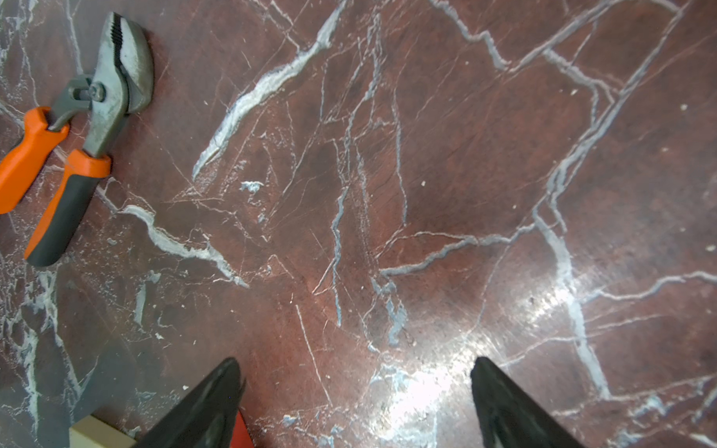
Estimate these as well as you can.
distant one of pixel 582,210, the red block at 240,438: the red block at 240,438
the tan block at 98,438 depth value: 216 mm
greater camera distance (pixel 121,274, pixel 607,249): pixel 121,274
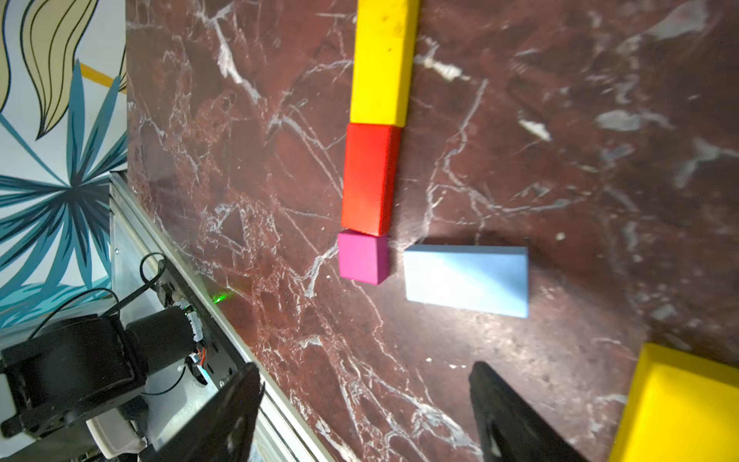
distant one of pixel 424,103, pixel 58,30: pixel 58,30
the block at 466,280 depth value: 132 mm
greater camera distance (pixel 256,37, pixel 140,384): pixel 140,384
